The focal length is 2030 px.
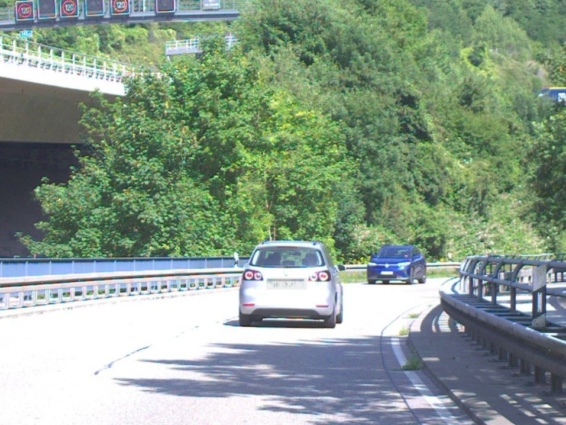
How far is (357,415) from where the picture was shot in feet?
59.2

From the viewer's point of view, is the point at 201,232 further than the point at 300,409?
Yes

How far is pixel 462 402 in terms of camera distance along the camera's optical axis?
1964cm

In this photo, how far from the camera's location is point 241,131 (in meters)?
75.8

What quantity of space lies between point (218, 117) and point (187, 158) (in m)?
5.75

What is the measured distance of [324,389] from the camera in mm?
21400

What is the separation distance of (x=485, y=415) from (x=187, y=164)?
51.5m

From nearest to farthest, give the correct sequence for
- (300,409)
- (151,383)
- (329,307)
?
(300,409) → (151,383) → (329,307)

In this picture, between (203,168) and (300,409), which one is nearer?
(300,409)

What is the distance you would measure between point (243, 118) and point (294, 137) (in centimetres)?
221

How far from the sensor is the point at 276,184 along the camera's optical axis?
76686 mm

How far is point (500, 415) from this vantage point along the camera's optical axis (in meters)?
17.4

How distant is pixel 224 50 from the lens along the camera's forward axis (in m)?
77.0

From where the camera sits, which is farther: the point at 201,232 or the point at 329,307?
the point at 201,232

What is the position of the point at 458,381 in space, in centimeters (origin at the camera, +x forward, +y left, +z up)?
(2173, -188, -180)

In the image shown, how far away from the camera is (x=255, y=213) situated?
7948 centimetres

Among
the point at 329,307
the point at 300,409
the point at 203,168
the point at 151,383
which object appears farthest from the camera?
the point at 203,168

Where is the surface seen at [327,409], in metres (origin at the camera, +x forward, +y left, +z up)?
(18.73, -0.42, -1.81)

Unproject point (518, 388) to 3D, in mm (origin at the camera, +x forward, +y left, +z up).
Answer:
(20539, -2374, -1762)

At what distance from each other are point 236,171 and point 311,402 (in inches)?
2264

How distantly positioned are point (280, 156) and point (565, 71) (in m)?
22.7

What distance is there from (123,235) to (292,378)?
45.8 metres

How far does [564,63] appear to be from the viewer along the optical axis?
5621cm
